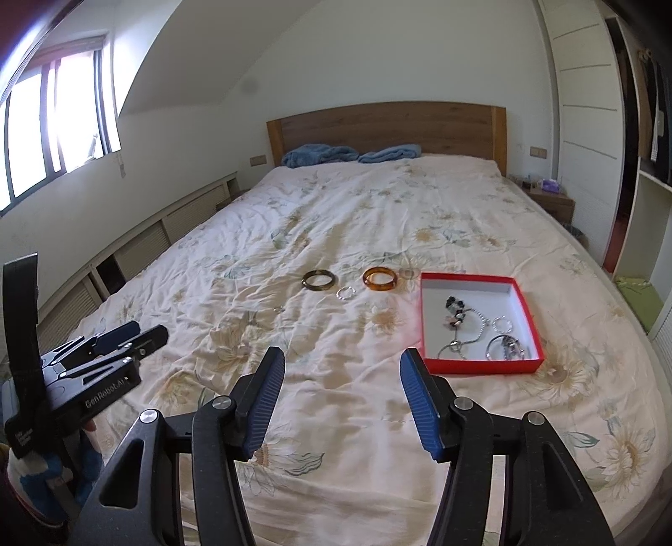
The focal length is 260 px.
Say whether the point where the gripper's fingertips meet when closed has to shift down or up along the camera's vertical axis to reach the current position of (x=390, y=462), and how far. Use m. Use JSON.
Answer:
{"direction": "down", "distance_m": 0.173}

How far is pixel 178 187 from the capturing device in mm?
1517

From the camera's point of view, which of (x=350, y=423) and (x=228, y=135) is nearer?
(x=350, y=423)

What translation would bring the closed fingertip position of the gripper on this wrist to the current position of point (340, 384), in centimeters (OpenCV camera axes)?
(-0.3, 11.0, 24.0)

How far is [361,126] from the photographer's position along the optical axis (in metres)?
1.652

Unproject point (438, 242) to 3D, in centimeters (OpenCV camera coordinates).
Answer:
(26.4, -12.0, 67.2)

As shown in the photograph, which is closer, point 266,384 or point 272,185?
point 266,384

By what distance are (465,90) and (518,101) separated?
0.441m

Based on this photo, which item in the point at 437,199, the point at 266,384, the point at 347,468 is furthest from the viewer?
the point at 437,199

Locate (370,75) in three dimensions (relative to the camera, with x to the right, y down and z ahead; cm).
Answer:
(20.5, -155.0, 143.2)

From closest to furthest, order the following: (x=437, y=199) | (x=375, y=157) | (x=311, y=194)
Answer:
(x=437, y=199)
(x=311, y=194)
(x=375, y=157)

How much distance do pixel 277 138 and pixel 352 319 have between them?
192.6 centimetres

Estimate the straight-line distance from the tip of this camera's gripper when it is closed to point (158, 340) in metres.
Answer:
0.161

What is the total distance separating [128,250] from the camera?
120.5 cm

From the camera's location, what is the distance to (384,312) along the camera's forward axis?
0.482 m

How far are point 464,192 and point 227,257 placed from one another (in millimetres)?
1037

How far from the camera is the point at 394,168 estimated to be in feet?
4.391

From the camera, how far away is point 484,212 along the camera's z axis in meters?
0.833

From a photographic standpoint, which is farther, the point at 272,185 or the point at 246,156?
the point at 246,156

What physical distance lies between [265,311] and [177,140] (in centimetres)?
177.9

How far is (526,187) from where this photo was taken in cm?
140.4

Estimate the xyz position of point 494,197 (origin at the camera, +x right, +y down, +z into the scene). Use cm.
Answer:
(68.6, -40.1, 98.0)

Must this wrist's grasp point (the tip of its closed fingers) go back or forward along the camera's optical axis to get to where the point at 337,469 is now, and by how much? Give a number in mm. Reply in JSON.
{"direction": "forward", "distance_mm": 127}

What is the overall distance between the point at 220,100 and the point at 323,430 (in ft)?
8.318

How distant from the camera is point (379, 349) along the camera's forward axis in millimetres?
414

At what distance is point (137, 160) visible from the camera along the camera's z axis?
1110 millimetres

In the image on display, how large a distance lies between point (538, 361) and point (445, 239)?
45.2 cm
